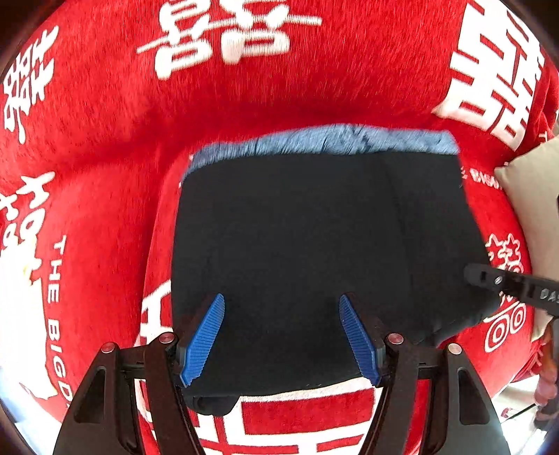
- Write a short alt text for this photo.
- A robot gripper reaches towards a folded dark garment lying on a patterned cloth.
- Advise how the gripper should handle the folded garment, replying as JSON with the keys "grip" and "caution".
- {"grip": "Pinch a folded edge gently between both fingers", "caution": "Lift slowly so the garment does not unfold or drag the cloth beneath it"}
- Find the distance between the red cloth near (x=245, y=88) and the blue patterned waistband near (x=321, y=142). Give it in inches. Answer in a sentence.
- As the crow flies, the red cloth near (x=245, y=88) to the blue patterned waistband near (x=321, y=142) is 4.3 in.
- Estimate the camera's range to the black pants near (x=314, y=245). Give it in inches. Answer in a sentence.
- The image puts the black pants near (x=314, y=245) at a depth of 5.5 in.
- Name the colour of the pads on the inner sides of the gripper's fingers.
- The pads on the gripper's fingers are blue.
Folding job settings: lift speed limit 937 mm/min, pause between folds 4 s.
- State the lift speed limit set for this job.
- The lift speed limit is 937 mm/min.
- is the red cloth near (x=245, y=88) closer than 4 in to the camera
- no
